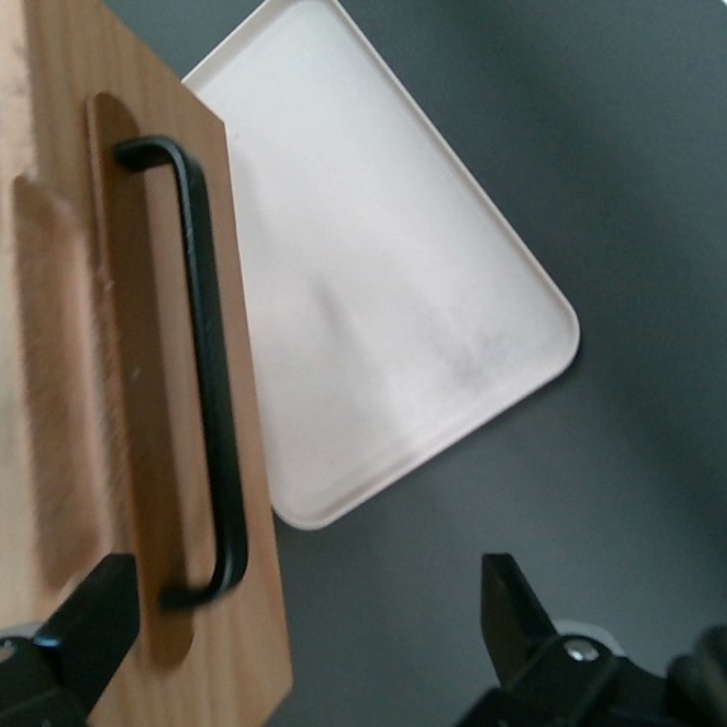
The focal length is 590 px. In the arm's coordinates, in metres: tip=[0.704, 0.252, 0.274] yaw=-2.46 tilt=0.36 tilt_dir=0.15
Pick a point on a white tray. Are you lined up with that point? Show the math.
White tray: pixel (405, 317)
Where the gripper would land: (451, 451)
Offset right in the picture ≈ -0.032 m
Offset up in the picture ≈ 0.102 m
Picture right, in the arm's axes = (cos(yaw), sin(yaw)) = (cos(-2.46), sin(-2.46)) = (-0.777, -0.630)
Picture up, in the arm's axes = (-sin(yaw), cos(yaw)) = (0.630, -0.777)
Move = offset right × picture right + offset up × picture up = -0.032 × (-0.777, -0.630) + 0.102 × (0.630, -0.777) = (0.089, -0.059) m
Goal = tip + move = (0.704, 0.252) + (0.089, -0.059) = (0.793, 0.193) m
Distance to move = √(0.089² + (-0.059)²) = 0.107 m
Lined up (within 0.02 m)? 0.107 ≥ 0.02, so no
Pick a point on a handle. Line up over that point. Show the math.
Handle: pixel (146, 152)
Where the gripper would land: (451, 451)
Offset right in the picture ≈ -0.064 m
Offset up in the picture ≈ 0.129 m
Picture right, in the arm's axes = (cos(yaw), sin(yaw)) = (cos(-2.46), sin(-2.46)) = (-0.777, -0.630)
Picture up, in the arm's axes = (-sin(yaw), cos(yaw)) = (0.630, -0.777)
Move = offset right × picture right + offset up × picture up = -0.064 × (-0.777, -0.630) + 0.129 × (0.630, -0.777) = (0.131, -0.060) m
Goal = tip + move = (0.704, 0.252) + (0.131, -0.060) = (0.835, 0.192) m
Distance to move = √(0.131² + (-0.060)²) = 0.144 m
Lined up before moving (within 0.02 m)? 0.144 ≥ 0.02, so no
